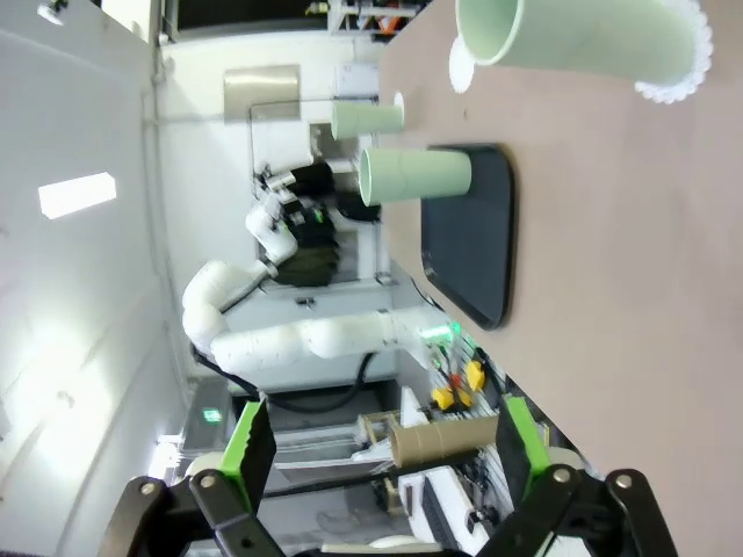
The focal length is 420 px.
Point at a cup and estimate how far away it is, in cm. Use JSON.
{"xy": [392, 174], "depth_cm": 56.8}
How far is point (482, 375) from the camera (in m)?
0.918
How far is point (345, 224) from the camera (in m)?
4.371
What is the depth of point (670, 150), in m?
0.252
